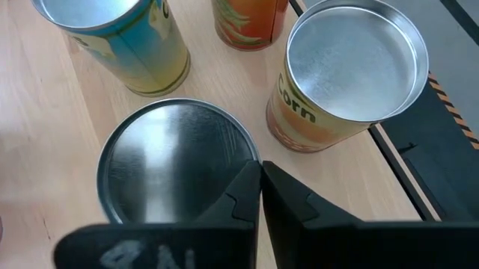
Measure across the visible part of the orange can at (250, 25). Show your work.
Physical size ≈ 5.9 cm
Endpoints: (215, 25), (283, 25)
Size in pixels = 283 - 215 = 68 px
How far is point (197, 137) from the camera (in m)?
0.130
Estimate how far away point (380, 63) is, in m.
0.116
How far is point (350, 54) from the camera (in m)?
0.118
